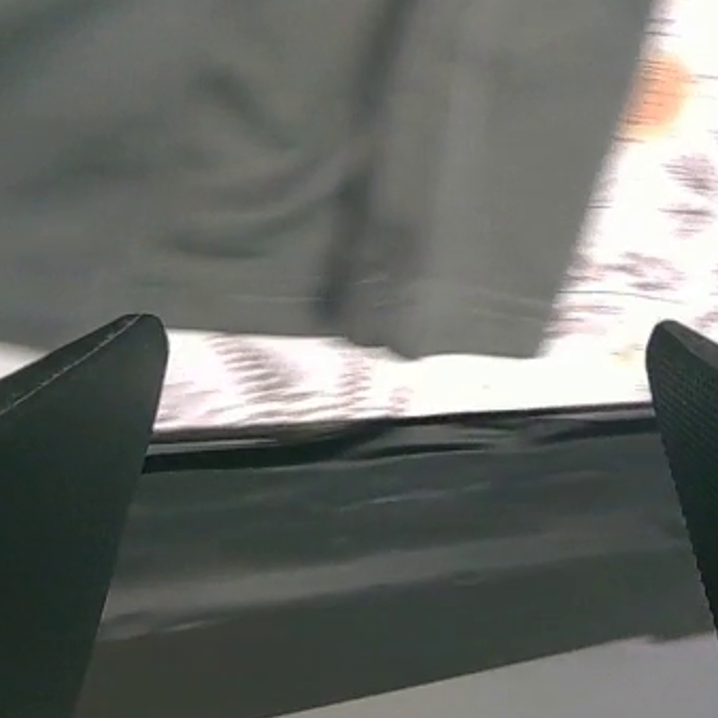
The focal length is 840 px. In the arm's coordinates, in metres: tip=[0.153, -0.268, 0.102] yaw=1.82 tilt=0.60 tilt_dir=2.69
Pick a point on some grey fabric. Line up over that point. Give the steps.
Grey fabric: at (207, 24)
Going straight down, the gripper lands at: (269, 179)
Gap right in the image ≈ -0.013 m
Gap up in the image ≈ 0.042 m
Image right, in the arm's axes = (cos(yaw), sin(yaw)) = (cos(1.82), sin(1.82)) = (-0.247, 0.969)
Image up, in the arm's axes = (-sin(yaw), cos(yaw)) = (-0.969, -0.247)
Move = gap right * image right + gap up * image up = -0.013 * (-0.247, 0.969) + 0.042 * (-0.969, -0.247) = (-0.037, -0.023) m
Target = tip + move = (0.153, -0.268) + (-0.037, -0.023) = (0.116, -0.291) m
Length of the move = sqrt((-0.037)^2 + (-0.023)^2) = 0.044 m
Lined up to begin with (within 0.02 m)? 0.044 >= 0.02, so no
